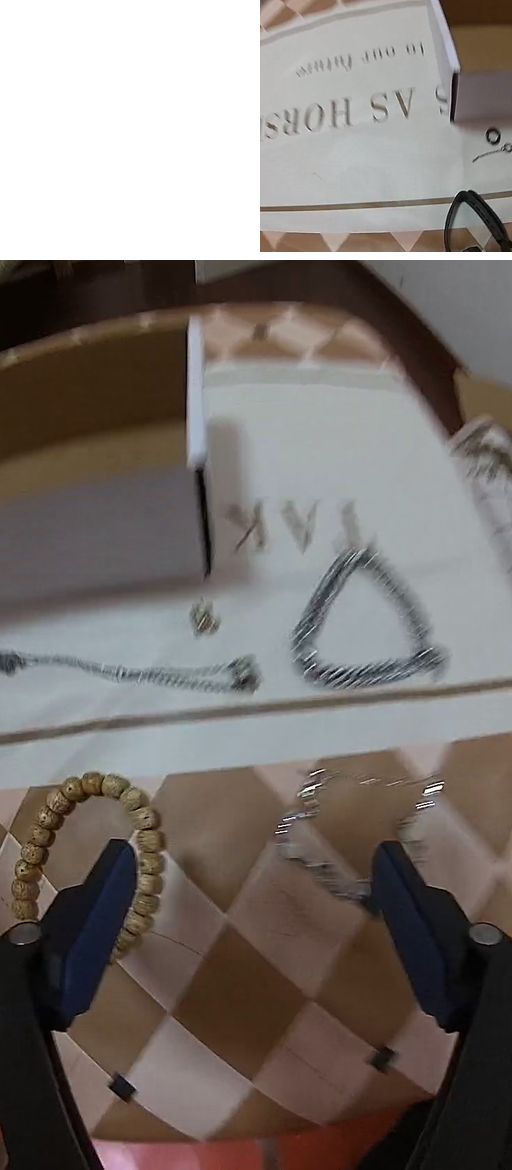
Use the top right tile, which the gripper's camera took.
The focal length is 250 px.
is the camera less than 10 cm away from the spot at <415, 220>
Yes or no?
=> no
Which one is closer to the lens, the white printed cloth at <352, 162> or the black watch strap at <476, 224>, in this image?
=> the black watch strap
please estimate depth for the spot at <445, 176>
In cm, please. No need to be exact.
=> approx. 20 cm
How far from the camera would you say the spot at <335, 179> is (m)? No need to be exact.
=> approx. 0.22 m
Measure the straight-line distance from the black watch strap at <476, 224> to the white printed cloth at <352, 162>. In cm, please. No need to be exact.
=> approx. 12 cm
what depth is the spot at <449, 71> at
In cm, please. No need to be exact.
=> approx. 17 cm
